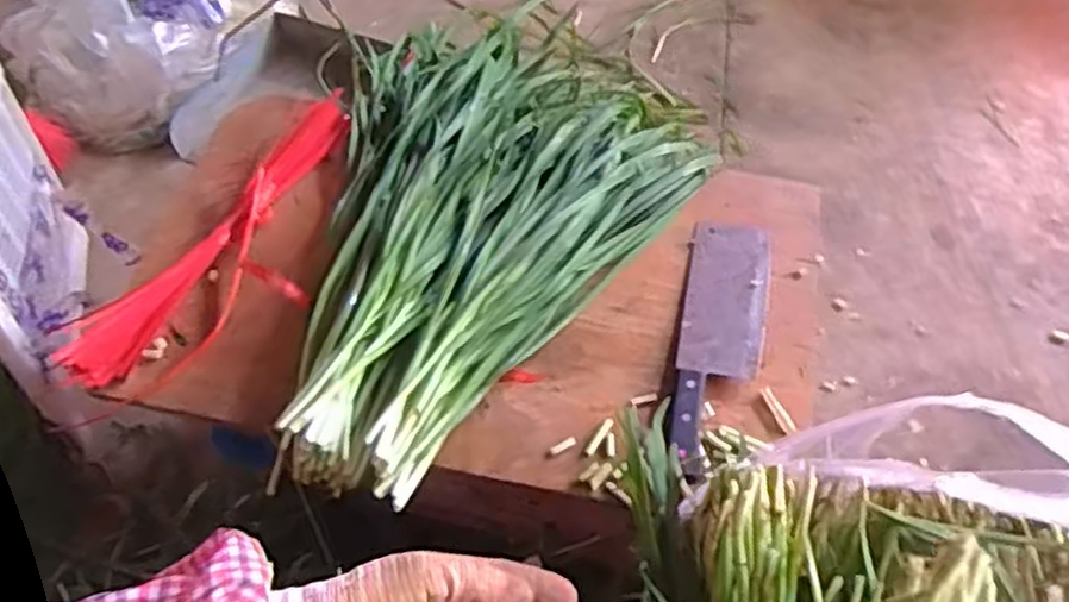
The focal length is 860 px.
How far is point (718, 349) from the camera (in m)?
0.74
